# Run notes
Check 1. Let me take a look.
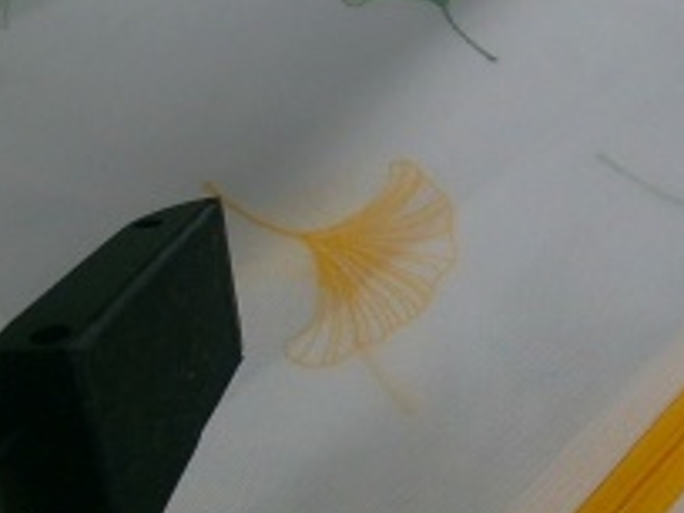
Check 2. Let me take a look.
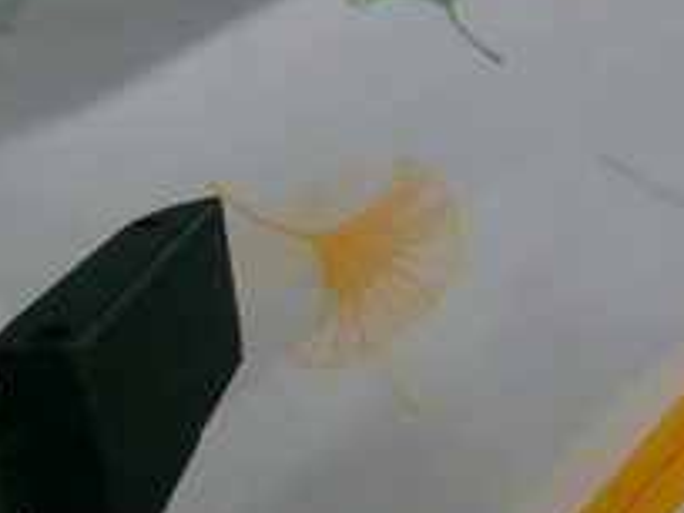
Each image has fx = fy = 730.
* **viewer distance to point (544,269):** 16.3 cm
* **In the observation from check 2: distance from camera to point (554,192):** 17.5 cm
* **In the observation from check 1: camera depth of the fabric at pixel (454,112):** 19.0 cm
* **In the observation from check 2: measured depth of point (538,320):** 15.6 cm
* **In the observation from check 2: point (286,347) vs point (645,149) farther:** point (645,149)
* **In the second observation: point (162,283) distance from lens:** 8.8 cm
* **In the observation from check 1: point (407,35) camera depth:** 20.9 cm
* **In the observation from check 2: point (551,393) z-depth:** 14.6 cm
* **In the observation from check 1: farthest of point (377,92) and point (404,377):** point (377,92)
